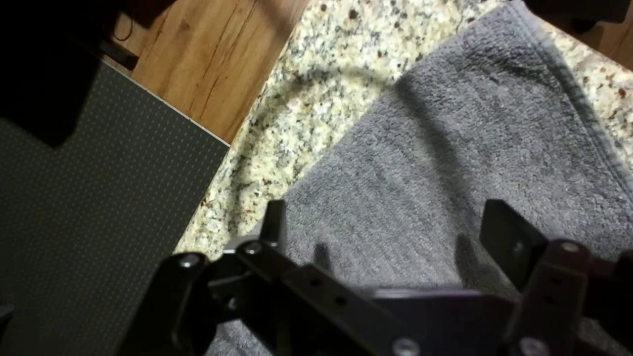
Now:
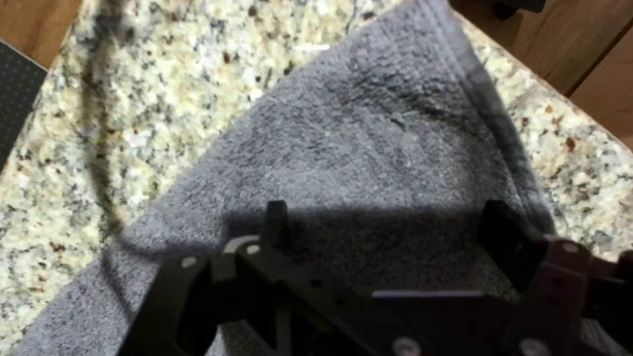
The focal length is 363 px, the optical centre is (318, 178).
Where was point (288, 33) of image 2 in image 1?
[418, 36]
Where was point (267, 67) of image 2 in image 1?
[405, 58]
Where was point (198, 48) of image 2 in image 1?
[362, 50]
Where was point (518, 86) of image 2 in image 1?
[578, 55]
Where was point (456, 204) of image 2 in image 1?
[536, 131]
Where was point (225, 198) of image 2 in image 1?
[378, 138]
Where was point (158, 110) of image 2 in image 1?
[336, 89]
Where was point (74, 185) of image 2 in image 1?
[281, 140]
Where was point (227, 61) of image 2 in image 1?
[380, 56]
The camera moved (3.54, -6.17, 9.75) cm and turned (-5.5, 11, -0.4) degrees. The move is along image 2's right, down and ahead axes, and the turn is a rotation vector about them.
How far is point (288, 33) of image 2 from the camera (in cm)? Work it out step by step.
Same point in image 1: (418, 36)
Lens distortion: small
With the camera's turn undone = (418, 36) rotated by (5.5, -11, 0.4) degrees = (350, 0)
Disparity in x = 350 − 288 = 62 px
Pixels from centre = 350 − 318 = 32 px
Depth = (focal length × move right − pixels from centre × move ahead) / disparity = (363 × 3.54 − 32 × 9.75) / 62 = (1285.02 − 312) / 62 = 973.02 / 62 = 15.7 cm
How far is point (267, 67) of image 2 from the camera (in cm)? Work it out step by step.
Same point in image 1: (405, 58)
Lens distortion: small
With the camera's turn undone = (405, 58) rotated by (5.5, -11, 0.4) degrees = (336, 22)
Disparity in x = 336 − 267 = 69 px
Pixels from centre = 336 − 318 = 18 px
Depth = (focal length × move right − pixels from centre × move ahead) / disparity = (363 × 3.54 − 18 × 9.75) / 69 = (1285.02 − 175.5) / 69 = 1109.52 / 69 = 16.1 cm
